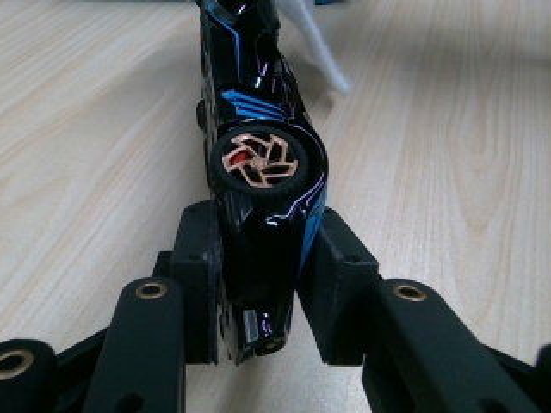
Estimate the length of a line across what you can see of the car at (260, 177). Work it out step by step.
Actual size ≈ 2.3 cm
Edge pixels: (209, 183), (325, 170)
Apparent size = √((325 - 209)² + (183 - 170)²) = 117 px
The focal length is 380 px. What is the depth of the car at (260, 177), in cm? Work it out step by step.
Depth = focal length · actual size / apparent size = 380 · 2.3 / 117 = 7.5 cm
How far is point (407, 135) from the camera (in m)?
0.191
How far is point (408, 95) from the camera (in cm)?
21.1
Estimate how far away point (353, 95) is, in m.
0.208
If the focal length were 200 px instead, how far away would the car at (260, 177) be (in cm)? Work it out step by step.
Depth = focal length · actual size / apparent size = 200 · 2.3 / 117 = 3.9 cm
